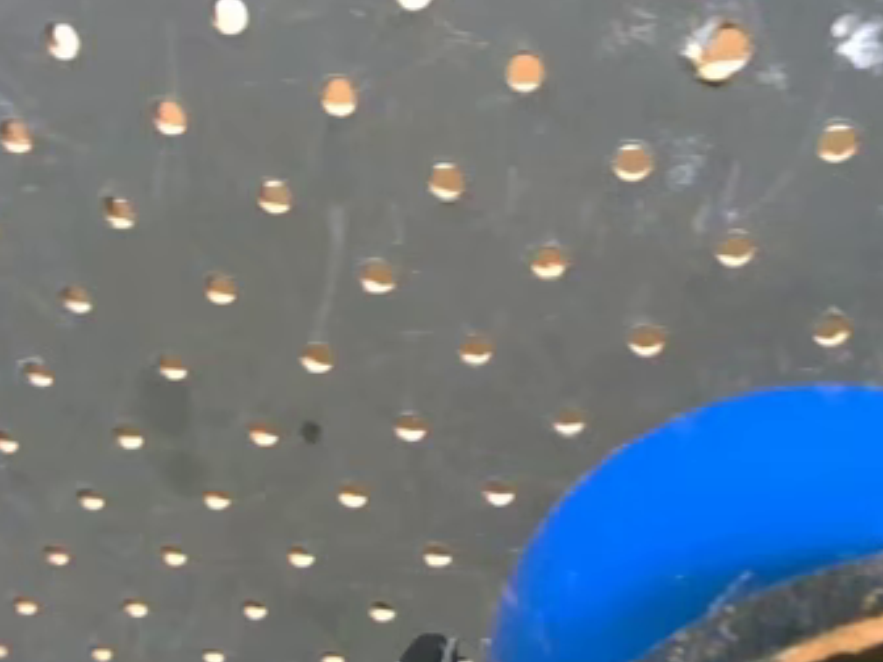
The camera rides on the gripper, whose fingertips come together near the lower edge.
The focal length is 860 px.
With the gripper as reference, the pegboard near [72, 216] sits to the left.
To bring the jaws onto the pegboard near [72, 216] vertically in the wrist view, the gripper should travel 3.1 cm up.
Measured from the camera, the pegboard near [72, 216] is 14.3 cm away.
